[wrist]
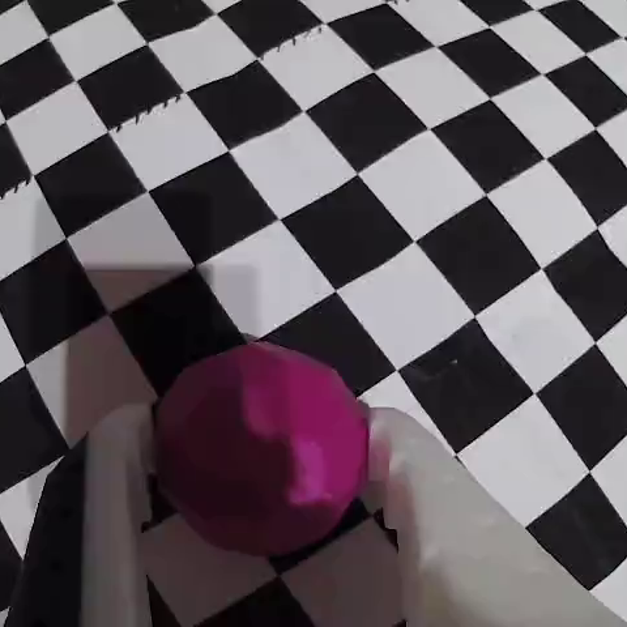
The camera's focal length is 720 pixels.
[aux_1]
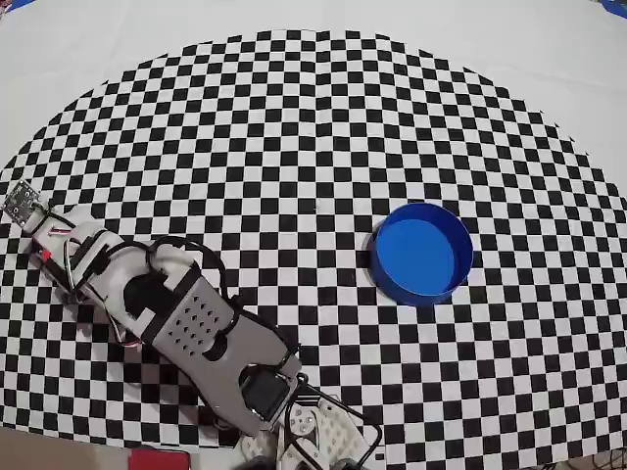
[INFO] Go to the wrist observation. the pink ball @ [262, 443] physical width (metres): 0.035
